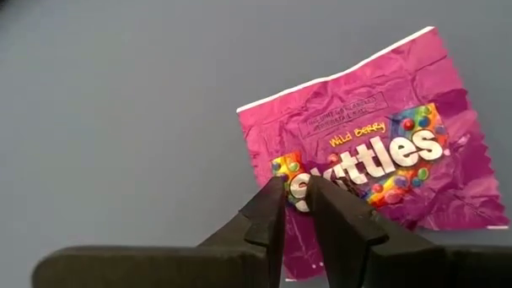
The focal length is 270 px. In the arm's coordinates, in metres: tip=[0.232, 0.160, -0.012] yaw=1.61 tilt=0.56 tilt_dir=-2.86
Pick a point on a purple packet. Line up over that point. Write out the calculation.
Purple packet: pixel (372, 174)
Going straight down, the gripper lands at: (297, 193)
Error right in the image ≈ 0.027 m
Error up in the image ≈ 0.007 m
Image right, in the arm's axes = (cos(yaw), sin(yaw)) = (cos(1.61), sin(1.61)) = (-0.039, 0.999)
Image up, in the arm's axes = (-sin(yaw), cos(yaw)) = (-0.999, -0.039)
Move = error right * image right + error up * image up = 0.027 * (-0.039, 0.999) + 0.007 * (-0.999, -0.039) = (-0.008, 0.027) m
Target = tip + move = (0.232, 0.160) + (-0.008, 0.027) = (0.224, 0.187) m
Distance to move = sqrt((-0.008)^2 + 0.027^2) = 0.028 m
Lined up before moving (within 0.02 m)? 0.028 >= 0.02, so no
